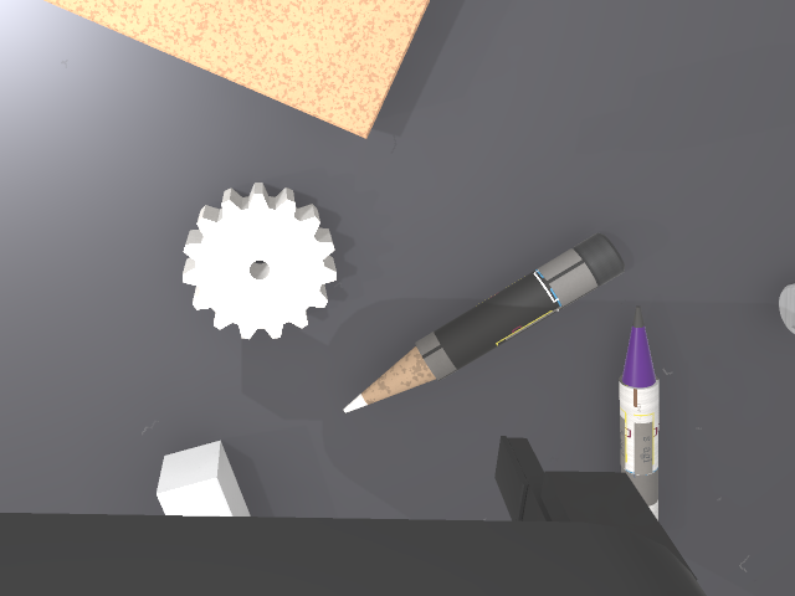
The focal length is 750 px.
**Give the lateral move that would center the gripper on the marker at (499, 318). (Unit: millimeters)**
right: 81 mm

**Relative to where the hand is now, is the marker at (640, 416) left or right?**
right

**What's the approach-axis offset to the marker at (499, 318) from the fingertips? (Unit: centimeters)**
10.6 cm

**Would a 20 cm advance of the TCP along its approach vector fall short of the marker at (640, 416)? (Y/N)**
N

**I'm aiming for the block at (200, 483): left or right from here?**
left

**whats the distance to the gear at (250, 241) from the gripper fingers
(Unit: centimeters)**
10.3 cm

